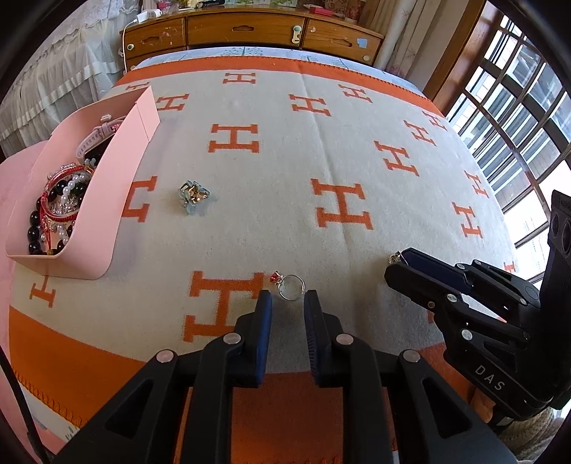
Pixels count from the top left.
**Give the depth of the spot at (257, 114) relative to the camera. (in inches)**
Around 8.0 in.

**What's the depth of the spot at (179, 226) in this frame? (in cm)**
Roughly 14.1 cm from the viewpoint.

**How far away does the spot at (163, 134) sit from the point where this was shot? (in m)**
Approximately 0.178 m.

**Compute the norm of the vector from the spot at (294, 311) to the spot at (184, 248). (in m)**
Approximately 0.082 m.

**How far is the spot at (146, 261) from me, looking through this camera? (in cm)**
Maybe 12.7 cm.

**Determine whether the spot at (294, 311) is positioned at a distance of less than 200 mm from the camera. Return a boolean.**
True

